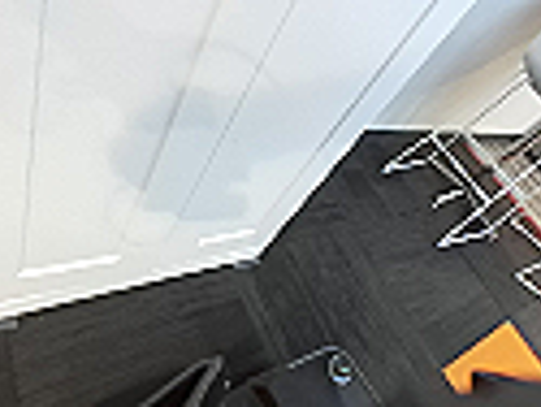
Identify whichever of the surface at (x=426, y=175) and the surface at (x=153, y=222) lies farther from the camera. Reply in plain English. Answer: From the camera's viewpoint, the farther of the surface at (x=426, y=175) and the surface at (x=153, y=222) is the surface at (x=426, y=175).
I need to know: is the surface at (x=227, y=75) nearer the camera than the surface at (x=136, y=274) is? Answer yes or no. Answer: Yes
What's the depth to the surface at (x=97, y=296)? Roughly is fine. Reply in plain English. Answer: In this image, the depth of the surface at (x=97, y=296) is roughly 102cm.
Given the surface at (x=45, y=58) and the surface at (x=357, y=352), return the one farther from the camera. Reply in plain English. Answer: In terms of distance to the camera, between the surface at (x=45, y=58) and the surface at (x=357, y=352) the larger belongs to the surface at (x=357, y=352).
